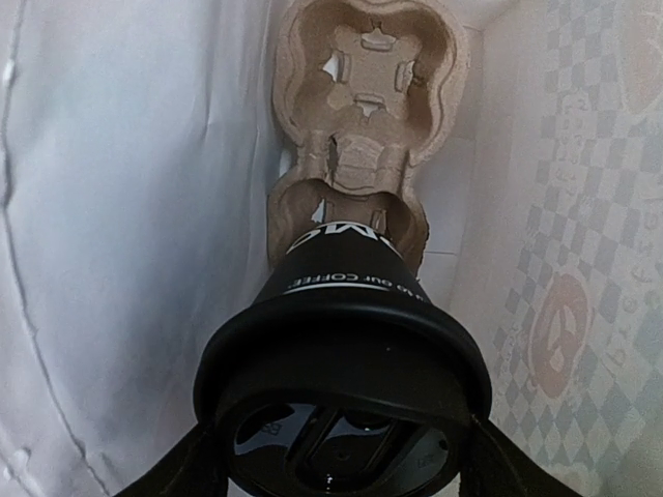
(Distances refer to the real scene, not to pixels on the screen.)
Question: dist pixel x=474, y=446 to pixel x=318, y=315?
Answer: Just about 5.2 centimetres.

Question: what is distance of pixel x=474, y=446 to the camera
Answer: Depth: 7.4 centimetres.

Question: Depth estimate for pixel x=328, y=301, please.
Answer: That's 7.8 centimetres.

Question: Find the depth of pixel x=342, y=469.
Answer: About 7.5 centimetres from the camera.

Question: How far do you reckon pixel x=328, y=301 is from pixel x=345, y=442?
Answer: Looks like 3.3 centimetres.

Question: Checking: how far is pixel x=318, y=315 from my camera right now?
Answer: Roughly 7.8 centimetres from the viewpoint.

